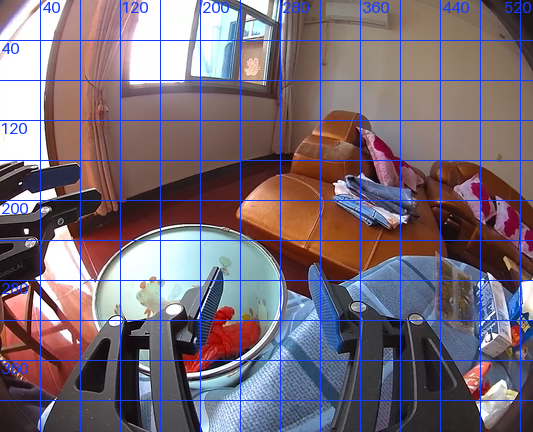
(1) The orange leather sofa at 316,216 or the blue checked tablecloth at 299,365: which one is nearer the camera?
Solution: the blue checked tablecloth
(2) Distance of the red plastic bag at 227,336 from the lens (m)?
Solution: approx. 0.25 m
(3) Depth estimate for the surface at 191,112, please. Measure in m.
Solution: approx. 1.44 m
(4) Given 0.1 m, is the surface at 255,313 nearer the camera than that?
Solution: no
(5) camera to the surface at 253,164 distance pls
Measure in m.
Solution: approx. 2.41 m
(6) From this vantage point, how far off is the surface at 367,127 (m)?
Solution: approx. 1.45 m
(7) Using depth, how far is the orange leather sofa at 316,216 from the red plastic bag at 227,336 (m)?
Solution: approx. 0.66 m
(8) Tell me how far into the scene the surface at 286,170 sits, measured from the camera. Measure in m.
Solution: approx. 2.45 m
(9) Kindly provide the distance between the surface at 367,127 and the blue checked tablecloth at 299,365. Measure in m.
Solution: approx. 1.80 m
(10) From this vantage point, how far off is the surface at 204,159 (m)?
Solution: approx. 1.79 m
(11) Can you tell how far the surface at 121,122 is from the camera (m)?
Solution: approx. 1.00 m
